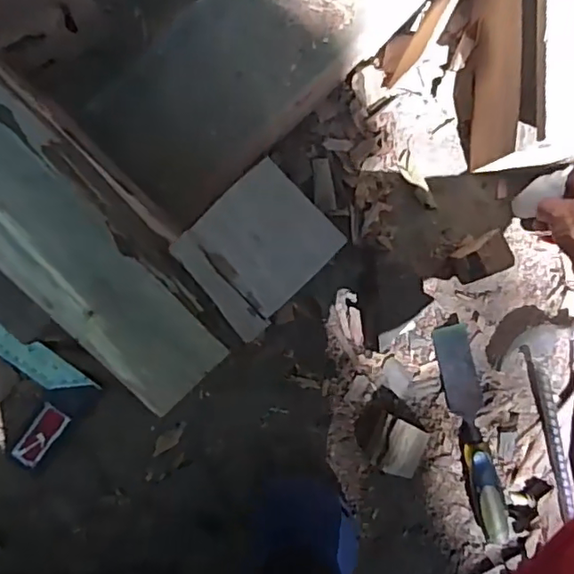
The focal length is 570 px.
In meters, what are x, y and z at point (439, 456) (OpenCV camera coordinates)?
(0.170, 0.189, 0.614)

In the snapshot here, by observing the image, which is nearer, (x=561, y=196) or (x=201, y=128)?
(x=201, y=128)

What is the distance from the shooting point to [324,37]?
46.6 cm

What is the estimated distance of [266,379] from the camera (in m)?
0.602

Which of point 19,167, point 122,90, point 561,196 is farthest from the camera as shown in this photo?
point 561,196

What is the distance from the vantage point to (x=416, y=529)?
61.5 cm

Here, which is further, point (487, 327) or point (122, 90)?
point (487, 327)

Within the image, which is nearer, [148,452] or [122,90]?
[122,90]

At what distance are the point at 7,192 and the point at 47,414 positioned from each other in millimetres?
354

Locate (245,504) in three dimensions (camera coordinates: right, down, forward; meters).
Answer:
(-0.042, 0.224, 0.583)

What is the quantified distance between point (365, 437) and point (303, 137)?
1.067ft

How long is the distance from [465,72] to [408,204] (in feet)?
0.511

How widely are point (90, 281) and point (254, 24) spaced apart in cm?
27.7

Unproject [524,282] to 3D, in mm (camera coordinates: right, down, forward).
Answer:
(270, -5, 624)

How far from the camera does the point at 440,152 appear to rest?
62.2 cm

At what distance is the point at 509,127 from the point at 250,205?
34.3 centimetres

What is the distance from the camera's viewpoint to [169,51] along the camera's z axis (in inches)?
18.21

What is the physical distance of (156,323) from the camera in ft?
0.964

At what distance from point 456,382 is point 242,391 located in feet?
0.765

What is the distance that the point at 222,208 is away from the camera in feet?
0.955

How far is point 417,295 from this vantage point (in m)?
0.611

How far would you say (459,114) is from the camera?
0.626m

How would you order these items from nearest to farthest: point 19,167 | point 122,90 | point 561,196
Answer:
point 19,167 < point 122,90 < point 561,196
